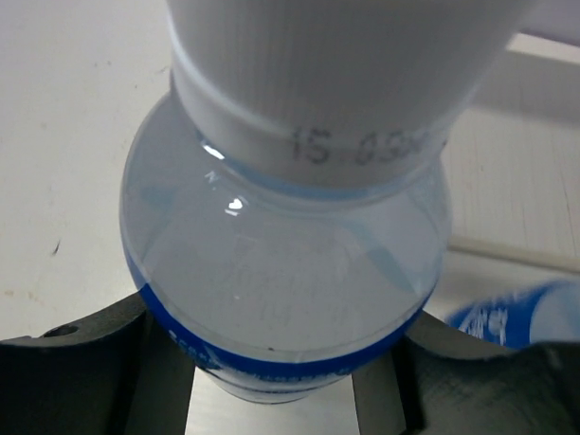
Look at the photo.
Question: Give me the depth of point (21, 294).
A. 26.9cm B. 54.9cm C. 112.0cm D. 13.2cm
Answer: A. 26.9cm

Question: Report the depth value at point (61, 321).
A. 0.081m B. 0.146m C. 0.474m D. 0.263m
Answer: D. 0.263m

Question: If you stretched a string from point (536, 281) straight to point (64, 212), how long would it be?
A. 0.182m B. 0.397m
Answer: B. 0.397m

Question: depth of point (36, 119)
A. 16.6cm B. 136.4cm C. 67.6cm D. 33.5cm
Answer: D. 33.5cm

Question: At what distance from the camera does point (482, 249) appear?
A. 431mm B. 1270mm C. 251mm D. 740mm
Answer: C. 251mm

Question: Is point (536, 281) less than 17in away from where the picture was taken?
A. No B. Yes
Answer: B. Yes

